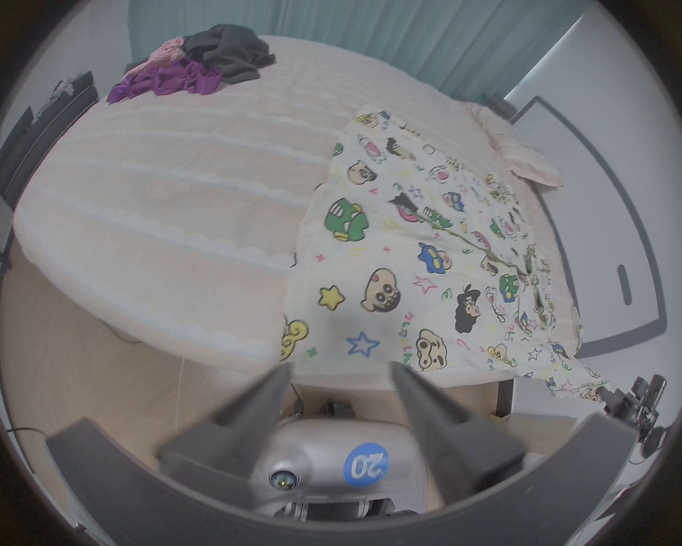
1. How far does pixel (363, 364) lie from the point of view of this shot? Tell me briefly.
It's 6.0 inches away.
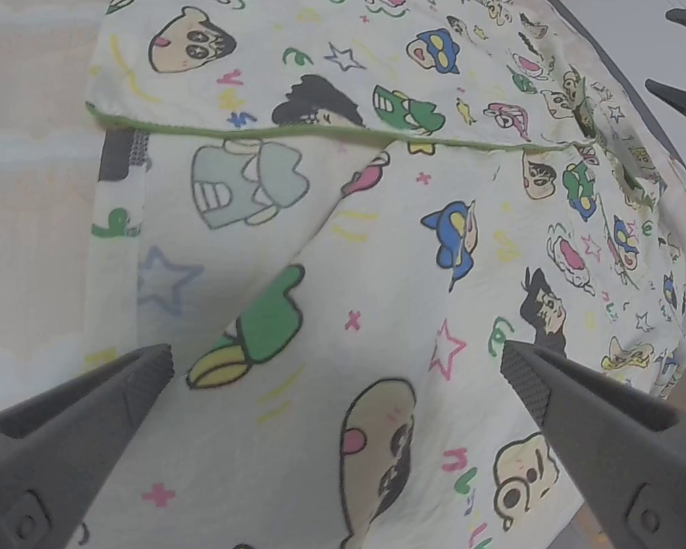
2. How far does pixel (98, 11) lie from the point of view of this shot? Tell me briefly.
It's 4.4 inches away.
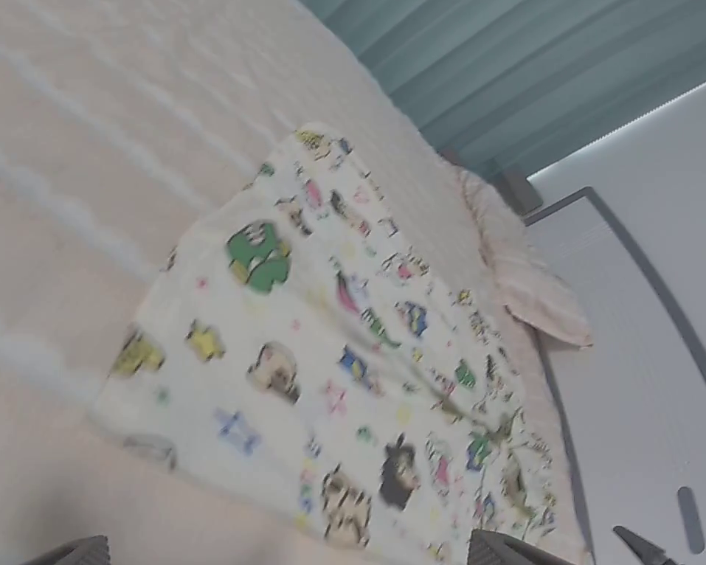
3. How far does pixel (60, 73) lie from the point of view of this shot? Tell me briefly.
It's 7.6 inches away.
